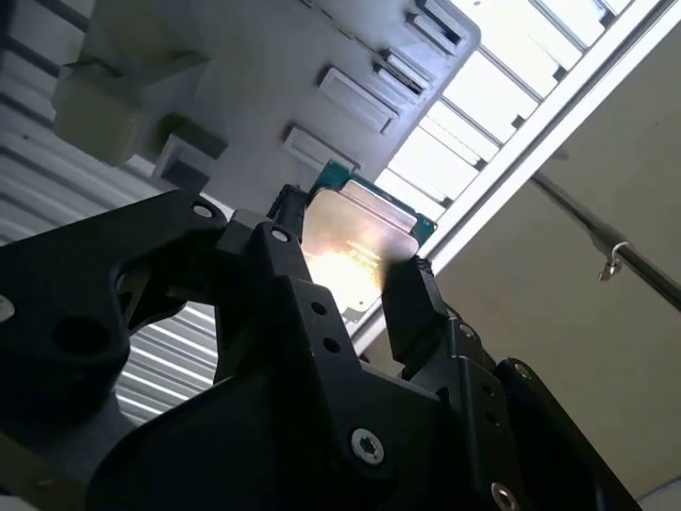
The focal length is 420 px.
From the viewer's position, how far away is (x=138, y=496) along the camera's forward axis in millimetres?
50

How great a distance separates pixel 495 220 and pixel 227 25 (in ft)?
3.753

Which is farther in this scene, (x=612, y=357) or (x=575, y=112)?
(x=612, y=357)

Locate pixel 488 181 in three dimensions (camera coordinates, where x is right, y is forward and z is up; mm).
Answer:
(120, 337, 59)

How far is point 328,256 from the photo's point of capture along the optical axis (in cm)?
14.1

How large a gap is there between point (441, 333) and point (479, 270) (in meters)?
1.326

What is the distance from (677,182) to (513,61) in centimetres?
128.9

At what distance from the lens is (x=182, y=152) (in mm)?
311

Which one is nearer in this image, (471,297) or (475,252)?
(475,252)

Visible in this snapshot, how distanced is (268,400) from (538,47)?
31.0cm

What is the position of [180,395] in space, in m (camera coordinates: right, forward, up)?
(-0.175, 0.460, -0.155)

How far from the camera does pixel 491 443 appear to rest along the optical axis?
0.250ft

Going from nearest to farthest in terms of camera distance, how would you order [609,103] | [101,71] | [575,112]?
[101,71] < [575,112] < [609,103]

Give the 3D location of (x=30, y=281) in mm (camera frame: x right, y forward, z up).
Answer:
(-48, 64, -4)

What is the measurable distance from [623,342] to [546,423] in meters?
1.766

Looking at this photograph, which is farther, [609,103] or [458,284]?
[458,284]

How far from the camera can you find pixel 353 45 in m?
0.277

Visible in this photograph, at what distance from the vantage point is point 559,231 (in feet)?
4.246

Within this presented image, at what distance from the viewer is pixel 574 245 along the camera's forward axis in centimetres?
131.9

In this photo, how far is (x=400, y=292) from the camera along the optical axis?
14.0cm

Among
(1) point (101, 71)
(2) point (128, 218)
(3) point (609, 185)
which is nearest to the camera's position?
(2) point (128, 218)

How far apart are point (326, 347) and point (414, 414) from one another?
2.2 cm

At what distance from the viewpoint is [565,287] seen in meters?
1.405
